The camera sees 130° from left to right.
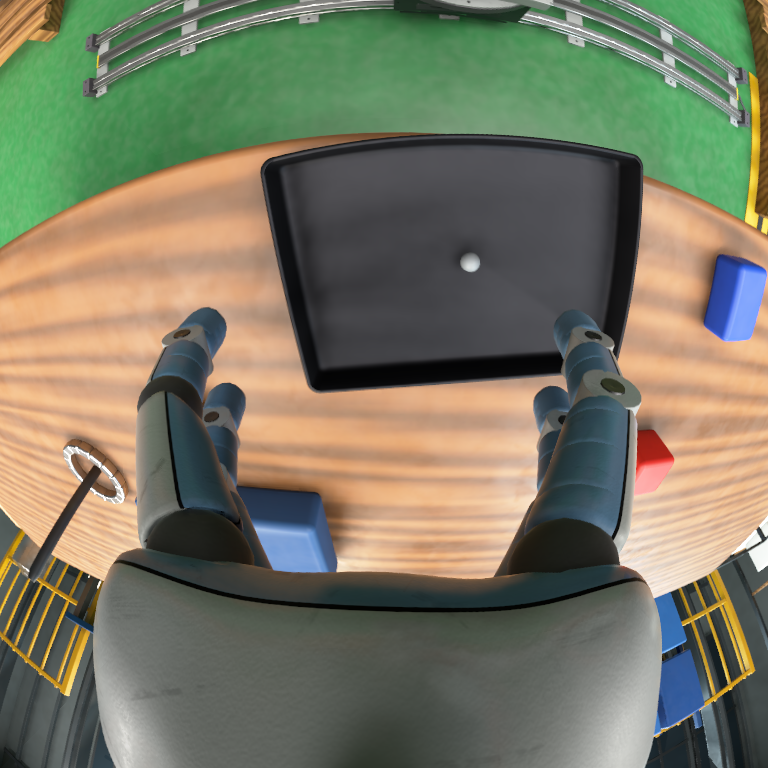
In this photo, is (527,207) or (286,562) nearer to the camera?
(527,207)

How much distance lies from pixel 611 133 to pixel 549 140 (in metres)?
1.12

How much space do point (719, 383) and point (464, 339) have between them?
31.2 centimetres

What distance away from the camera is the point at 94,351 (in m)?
0.24

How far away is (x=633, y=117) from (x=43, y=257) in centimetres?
147.3

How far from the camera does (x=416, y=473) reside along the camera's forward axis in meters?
0.31

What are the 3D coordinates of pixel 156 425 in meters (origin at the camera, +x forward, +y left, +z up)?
(0.060, 0.048, -0.009)

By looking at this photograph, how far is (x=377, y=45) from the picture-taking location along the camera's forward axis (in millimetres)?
631

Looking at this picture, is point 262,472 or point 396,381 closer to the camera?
point 396,381

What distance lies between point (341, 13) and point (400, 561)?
4.424 ft

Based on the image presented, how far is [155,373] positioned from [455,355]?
0.628ft

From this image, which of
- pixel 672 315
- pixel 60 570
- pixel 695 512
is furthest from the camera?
pixel 60 570

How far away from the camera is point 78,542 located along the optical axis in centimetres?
55.2

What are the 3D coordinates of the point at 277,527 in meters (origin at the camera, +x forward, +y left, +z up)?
(0.286, 0.100, -0.134)

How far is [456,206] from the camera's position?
0.581ft

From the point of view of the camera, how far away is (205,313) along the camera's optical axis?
0.12m

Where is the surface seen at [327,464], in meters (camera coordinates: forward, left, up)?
(0.303, 0.052, -0.074)

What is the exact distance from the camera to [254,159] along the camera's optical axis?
163mm

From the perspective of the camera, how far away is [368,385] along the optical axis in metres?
0.22

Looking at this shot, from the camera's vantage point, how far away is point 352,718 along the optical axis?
1.8 cm

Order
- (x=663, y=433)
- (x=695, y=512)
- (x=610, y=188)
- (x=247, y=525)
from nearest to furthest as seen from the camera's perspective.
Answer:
(x=247, y=525) < (x=610, y=188) < (x=663, y=433) < (x=695, y=512)

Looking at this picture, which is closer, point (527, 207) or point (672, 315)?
point (527, 207)

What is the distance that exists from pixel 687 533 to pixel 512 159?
0.73 meters
